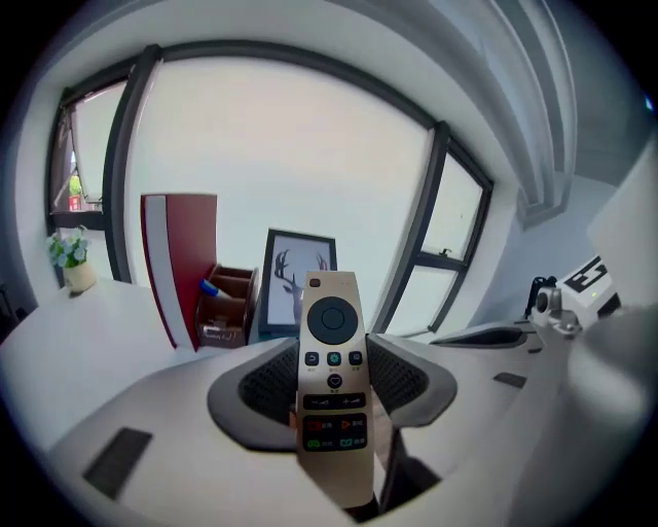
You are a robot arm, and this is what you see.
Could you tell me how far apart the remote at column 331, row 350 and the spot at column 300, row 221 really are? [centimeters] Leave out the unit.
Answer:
69.5
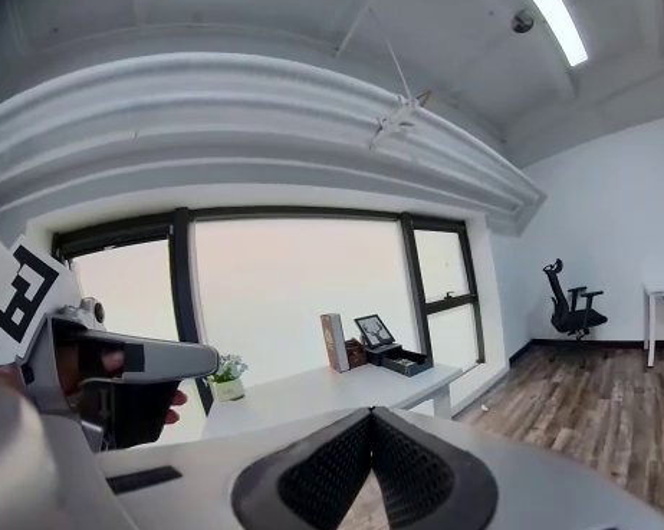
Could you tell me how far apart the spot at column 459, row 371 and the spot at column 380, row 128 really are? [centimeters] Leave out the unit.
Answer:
129.2
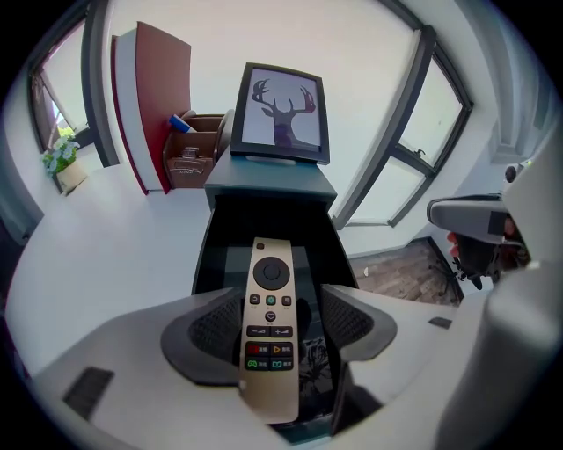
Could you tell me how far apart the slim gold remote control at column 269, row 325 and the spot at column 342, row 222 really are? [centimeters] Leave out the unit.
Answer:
118.0
